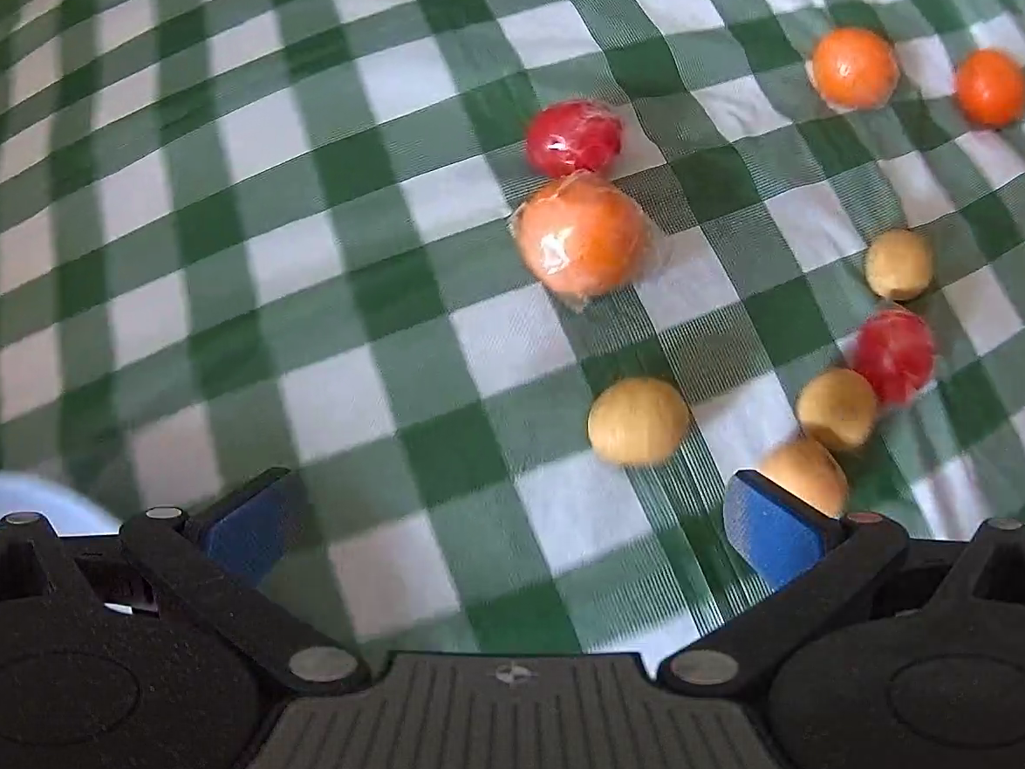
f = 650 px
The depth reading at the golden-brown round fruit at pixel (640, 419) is 17.7 cm.
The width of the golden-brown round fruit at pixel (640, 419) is 2.9 cm.
